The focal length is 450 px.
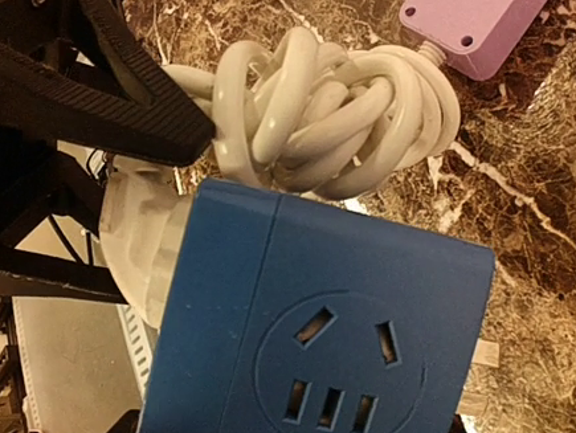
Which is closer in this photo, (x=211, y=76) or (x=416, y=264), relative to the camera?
(x=416, y=264)

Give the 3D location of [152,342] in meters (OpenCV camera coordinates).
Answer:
(-0.121, 0.113, 0.385)

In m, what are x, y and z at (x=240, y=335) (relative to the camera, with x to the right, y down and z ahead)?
(-0.008, 0.021, 0.079)

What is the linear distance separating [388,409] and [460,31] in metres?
0.181

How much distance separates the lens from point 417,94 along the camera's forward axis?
117 millimetres

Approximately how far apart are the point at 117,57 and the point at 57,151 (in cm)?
7.8

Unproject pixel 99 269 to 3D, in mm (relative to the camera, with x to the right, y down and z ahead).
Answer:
(-58, 17, 132)

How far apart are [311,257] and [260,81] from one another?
54mm

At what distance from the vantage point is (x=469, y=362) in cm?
7.8

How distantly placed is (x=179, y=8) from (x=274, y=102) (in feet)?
1.290

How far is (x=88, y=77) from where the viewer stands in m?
0.114

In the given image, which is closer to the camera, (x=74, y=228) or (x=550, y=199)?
(x=550, y=199)

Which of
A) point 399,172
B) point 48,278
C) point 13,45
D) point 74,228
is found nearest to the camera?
point 13,45

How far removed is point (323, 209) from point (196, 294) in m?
0.028

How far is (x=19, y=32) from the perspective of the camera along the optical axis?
0.317 ft

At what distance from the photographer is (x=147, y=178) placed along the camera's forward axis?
0.105 metres

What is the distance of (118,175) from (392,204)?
0.573 ft

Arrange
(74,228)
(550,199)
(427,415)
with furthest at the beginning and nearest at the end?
(74,228)
(550,199)
(427,415)

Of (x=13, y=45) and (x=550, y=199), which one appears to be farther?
(x=550, y=199)

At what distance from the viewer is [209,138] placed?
0.100 metres

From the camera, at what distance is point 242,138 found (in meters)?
0.105

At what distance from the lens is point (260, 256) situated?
0.080m

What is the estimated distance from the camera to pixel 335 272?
0.079 meters
